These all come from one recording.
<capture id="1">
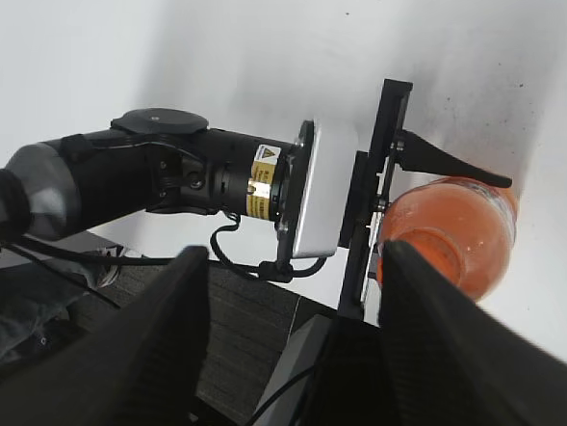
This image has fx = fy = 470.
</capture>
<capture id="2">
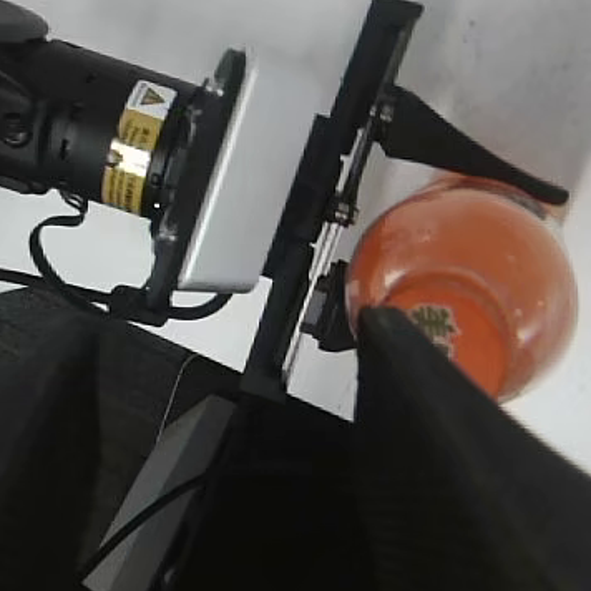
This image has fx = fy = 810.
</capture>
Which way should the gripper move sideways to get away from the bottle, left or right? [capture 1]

Left.

